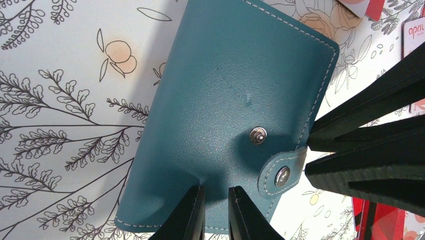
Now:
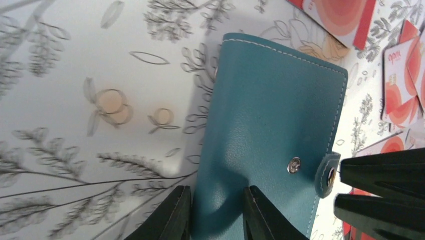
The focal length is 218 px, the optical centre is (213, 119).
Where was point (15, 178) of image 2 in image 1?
[37, 111]
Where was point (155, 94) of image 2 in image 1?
[159, 48]
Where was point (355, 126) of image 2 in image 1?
hidden
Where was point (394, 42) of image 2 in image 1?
[416, 15]
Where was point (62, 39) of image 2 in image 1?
out of view
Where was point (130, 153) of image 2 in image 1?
[135, 101]
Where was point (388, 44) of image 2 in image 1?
[408, 17]
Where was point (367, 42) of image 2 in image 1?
[383, 13]
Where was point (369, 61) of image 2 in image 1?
[385, 34]
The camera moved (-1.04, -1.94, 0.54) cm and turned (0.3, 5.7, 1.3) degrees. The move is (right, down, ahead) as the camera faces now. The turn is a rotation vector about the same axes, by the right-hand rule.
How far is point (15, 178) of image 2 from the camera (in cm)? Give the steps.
In image 1: (37, 111)
Lens distortion: small
With the camera's turn undone = (37, 111) rotated by (-0.3, -5.7, -1.3) degrees = (-2, 116)
Parallax in y = 116 - 178 = -62 px
Pixels from centre = 116 - 119 = -3 px
Depth = (focal length * move down - pixels from centre * move ahead) / parallax = (218 * (-1.94) - (-3) * 0.54) / (-62) = (-422.92 - (-1.62)) / (-62) = -421.3 / (-62) = 6.8 cm
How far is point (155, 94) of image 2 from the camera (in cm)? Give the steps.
In image 1: (159, 48)
Lens distortion: small
With the camera's turn undone = (159, 48) rotated by (-0.3, -5.7, -1.3) degrees = (134, 49)
Parallax in y = 49 - 94 = -45 px
Pixels from centre = 49 - 119 = -70 px
Depth = (focal length * move down - pixels from centre * move ahead) / parallax = (218 * (-1.94) - (-70) * 0.54) / (-45) = (-422.92 - (-37.8)) / (-45) = -385.12 / (-45) = 8.6 cm
